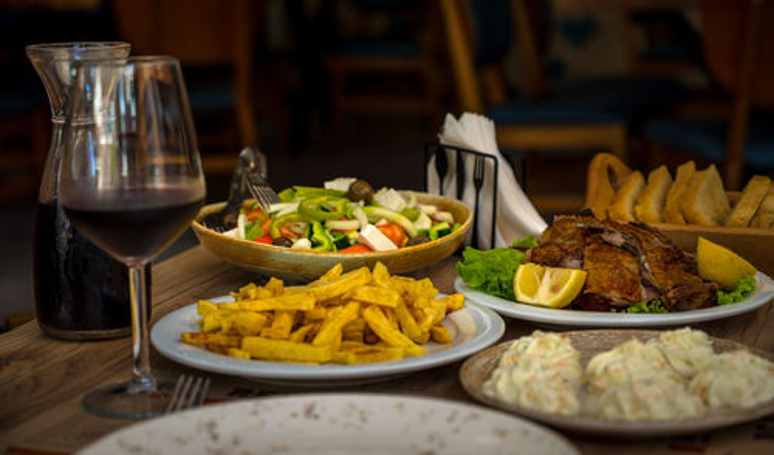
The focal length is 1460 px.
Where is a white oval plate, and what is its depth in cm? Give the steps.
Pixel: (460, 327)
Edges: (160, 352), (500, 336)
Apparent size = √((500 - 160)² + (352 - 336)²) = 340 px
Real size ≈ 23.3 cm
Depth = focal length · real size / apparent size = 1460 · 23.3 / 340 = 100.1 cm
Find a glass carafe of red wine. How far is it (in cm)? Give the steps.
Pixel: (58, 243)
Edges: (61, 45), (82, 339)
Apparent size = √((82 - 61)² + (339 - 45)²) = 295 px
Real size ≈ 21.9 cm
Depth = focal length · real size / apparent size = 1460 · 21.9 / 295 = 108.4 cm
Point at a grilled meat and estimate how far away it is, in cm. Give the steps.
Pixel: (624, 263)
Edges: (541, 237), (715, 293)
Apparent size = √((715 - 541)² + (293 - 237)²) = 183 px
Real size ≈ 14.0 cm
Depth = focal length · real size / apparent size = 1460 · 14.0 / 183 = 111.7 cm
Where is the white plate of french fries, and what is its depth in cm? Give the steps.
Pixel: (327, 328)
Edges: (150, 335), (503, 322)
Apparent size = √((503 - 150)² + (335 - 322)²) = 353 px
Real size ≈ 24.3 cm
Depth = focal length · real size / apparent size = 1460 · 24.3 / 353 = 100.5 cm
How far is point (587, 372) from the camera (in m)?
0.926
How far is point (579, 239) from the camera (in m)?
1.140
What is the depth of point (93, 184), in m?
0.899
